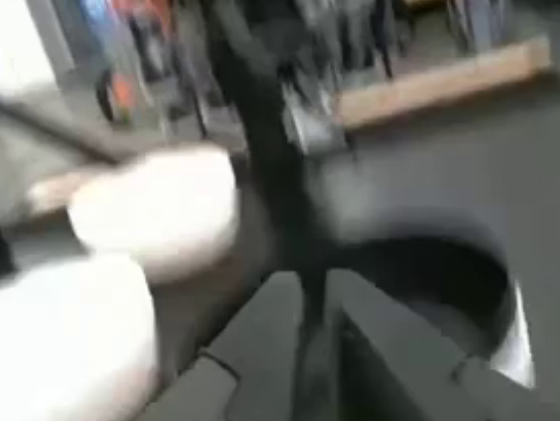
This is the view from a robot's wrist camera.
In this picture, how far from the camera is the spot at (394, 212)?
about 21.4 inches

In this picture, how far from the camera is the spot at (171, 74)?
about 90.0 inches

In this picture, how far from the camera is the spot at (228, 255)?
about 21.8 inches

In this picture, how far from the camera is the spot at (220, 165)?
about 24.2 inches

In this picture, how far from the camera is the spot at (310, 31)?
about 23.4 inches

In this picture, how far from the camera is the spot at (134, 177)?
about 25.5 inches

